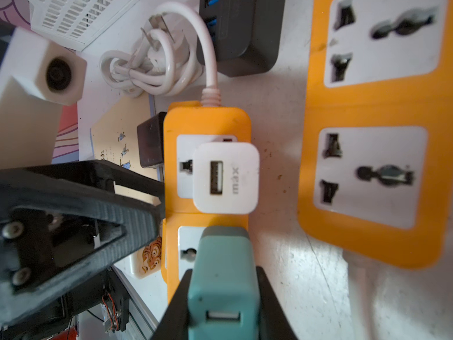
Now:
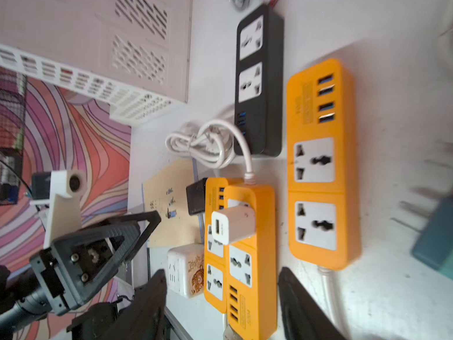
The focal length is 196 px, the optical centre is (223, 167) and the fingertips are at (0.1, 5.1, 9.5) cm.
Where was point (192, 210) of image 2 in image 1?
[144, 160]
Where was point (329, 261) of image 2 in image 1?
[390, 249]
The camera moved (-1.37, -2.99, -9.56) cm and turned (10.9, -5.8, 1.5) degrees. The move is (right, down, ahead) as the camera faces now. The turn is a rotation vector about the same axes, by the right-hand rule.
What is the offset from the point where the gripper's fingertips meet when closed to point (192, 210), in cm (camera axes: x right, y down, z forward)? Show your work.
Match in image 1: (144, 160)
Lens distortion: small
Without the rotation = (144, 160) rotated by (-10.9, 5.8, -1.5) degrees = (166, 199)
Parallax in x = 166 - 192 = -26 px
Pixels from centre = 166 - 223 = -57 px
Depth = (focal length * move right - pixels from centre * move ahead) / parallax = (196 * (-1.37) - (-57) * (-9.56)) / (-26) = (-268.52 - 544.92) / (-26) = -813.44 / (-26) = 31.3 cm
Right of the camera ~ -5.0 cm
Down from the camera ~ 6.3 cm
Offset = (right, down, depth) - fingertips = (-5.0, 6.3, 31.3) - (0.1, 5.1, 9.5) = (-5.1, 1.2, 21.8) cm
Would closing now pinch that exact spot? no
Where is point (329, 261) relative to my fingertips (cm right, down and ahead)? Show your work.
Match in image 1: (390, 249)
Lens distortion: small
Without the rotation = (390, 249) rotated by (-10.9, 5.8, -1.5) degrees = (454, 304)
Parallax in x = 454 - 329 = 125 px
Pixels from centre = 454 - 223 = 231 px
Depth = (focal length * move right - pixels from centre * move ahead) / parallax = (196 * (-1.37) - 231 * (-9.56)) / 125 = (-268.52 - (-2208.36)) / 125 = 1939.84 / 125 = 15.5 cm
Right of the camera ~ 8.4 cm
Down from the camera ~ 6.9 cm
Offset = (right, down, depth) - fingertips = (8.4, 6.9, 15.5) - (0.1, 5.1, 9.5) = (8.3, 1.8, 6.0) cm
Would closing now pinch that exact spot? no
